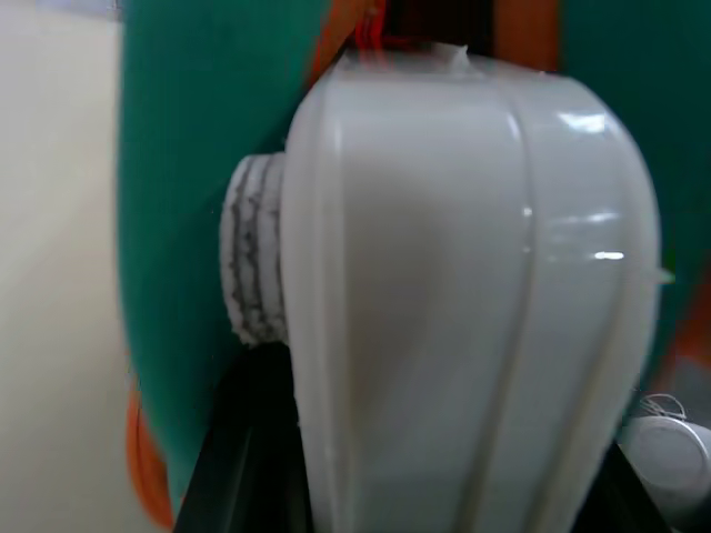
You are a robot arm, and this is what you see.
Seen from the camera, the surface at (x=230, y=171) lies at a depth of 6.5cm.
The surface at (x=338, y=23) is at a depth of 6.4cm.
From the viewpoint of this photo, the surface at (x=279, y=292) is 6.1cm away.
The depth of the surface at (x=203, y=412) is 7.0cm.
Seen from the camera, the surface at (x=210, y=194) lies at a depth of 6.5cm.
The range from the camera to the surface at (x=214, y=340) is 6.9cm.
